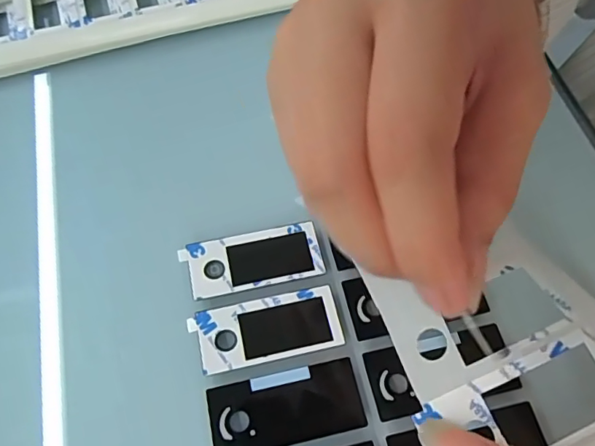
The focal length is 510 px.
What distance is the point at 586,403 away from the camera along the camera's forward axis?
0.152 metres

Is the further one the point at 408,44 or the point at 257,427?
the point at 257,427

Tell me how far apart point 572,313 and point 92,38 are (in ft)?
0.899

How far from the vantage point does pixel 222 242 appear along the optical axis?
23.5 centimetres

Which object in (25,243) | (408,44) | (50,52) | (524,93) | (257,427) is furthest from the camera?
(25,243)

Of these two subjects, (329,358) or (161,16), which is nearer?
(329,358)

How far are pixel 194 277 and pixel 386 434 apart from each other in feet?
0.339

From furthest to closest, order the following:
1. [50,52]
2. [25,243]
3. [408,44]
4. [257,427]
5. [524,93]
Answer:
[25,243]
[50,52]
[257,427]
[524,93]
[408,44]

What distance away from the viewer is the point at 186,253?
0.232m

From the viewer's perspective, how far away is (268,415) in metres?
0.201

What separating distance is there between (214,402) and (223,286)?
49mm

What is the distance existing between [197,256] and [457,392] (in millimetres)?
127

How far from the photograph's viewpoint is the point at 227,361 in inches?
8.28

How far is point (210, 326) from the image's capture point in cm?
21.7

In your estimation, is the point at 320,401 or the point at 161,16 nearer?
the point at 320,401

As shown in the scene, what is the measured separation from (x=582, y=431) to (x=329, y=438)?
88 millimetres

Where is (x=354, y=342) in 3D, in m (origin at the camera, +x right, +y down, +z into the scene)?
(0.024, 0.050, 0.213)

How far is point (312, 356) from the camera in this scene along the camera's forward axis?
8.34 inches

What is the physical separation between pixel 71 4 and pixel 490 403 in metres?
0.296

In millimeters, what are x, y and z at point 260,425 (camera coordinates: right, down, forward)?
(-14, 79, 199)

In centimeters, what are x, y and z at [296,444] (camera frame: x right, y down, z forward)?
(0.0, 8.5, 19.6)

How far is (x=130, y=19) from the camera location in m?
0.292

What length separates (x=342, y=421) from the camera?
0.200 meters
